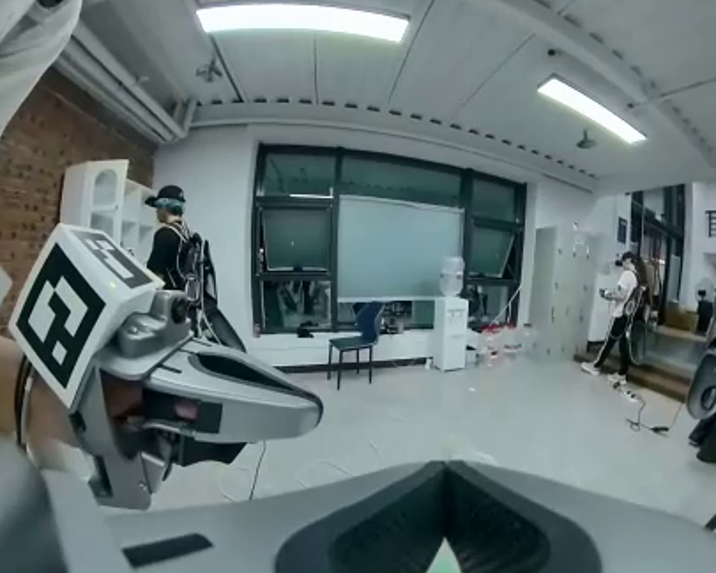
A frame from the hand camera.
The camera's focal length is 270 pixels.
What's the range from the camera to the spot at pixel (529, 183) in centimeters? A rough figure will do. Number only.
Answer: 327
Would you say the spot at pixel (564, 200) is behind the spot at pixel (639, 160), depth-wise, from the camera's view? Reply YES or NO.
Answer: YES
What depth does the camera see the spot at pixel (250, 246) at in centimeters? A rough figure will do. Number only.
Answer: 312
